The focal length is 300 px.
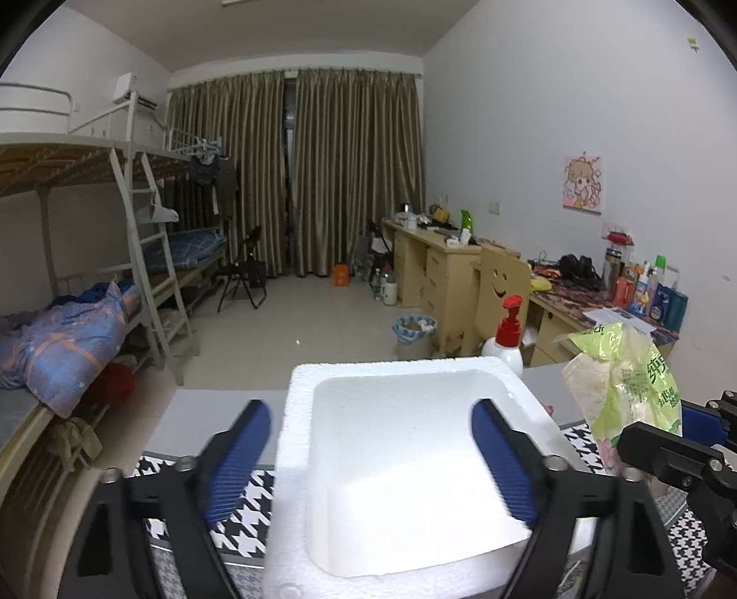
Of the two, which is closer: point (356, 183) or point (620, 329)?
point (620, 329)

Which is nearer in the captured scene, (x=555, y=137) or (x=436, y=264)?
(x=555, y=137)

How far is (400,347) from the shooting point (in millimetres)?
1814

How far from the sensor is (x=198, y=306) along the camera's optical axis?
2696 mm

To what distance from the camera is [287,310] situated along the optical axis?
2.643m

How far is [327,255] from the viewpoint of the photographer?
3661 millimetres

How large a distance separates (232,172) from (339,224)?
1.483 metres

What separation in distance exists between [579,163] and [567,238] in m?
0.437

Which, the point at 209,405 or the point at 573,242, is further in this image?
the point at 573,242

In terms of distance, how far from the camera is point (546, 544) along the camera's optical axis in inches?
1.43

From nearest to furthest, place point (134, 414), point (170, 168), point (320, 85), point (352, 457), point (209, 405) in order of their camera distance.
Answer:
1. point (352, 457)
2. point (209, 405)
3. point (134, 414)
4. point (170, 168)
5. point (320, 85)

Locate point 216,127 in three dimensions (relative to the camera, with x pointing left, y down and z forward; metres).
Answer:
(1.860, -2.166, 2.868)

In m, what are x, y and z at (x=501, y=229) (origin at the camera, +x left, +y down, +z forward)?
(-0.980, -0.534, 2.011)

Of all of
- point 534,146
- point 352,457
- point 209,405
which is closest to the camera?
point 352,457

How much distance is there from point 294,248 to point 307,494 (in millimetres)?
3716

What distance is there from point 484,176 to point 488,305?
1436 mm

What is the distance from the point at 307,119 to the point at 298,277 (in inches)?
78.79

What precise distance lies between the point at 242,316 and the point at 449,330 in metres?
1.786

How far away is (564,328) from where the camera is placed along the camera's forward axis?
0.812 metres

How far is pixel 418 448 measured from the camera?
23.7 cm

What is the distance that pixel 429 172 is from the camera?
3.316 metres

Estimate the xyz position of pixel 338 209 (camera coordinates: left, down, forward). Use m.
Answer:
(0.367, -1.105, 3.520)

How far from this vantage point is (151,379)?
151.3 centimetres
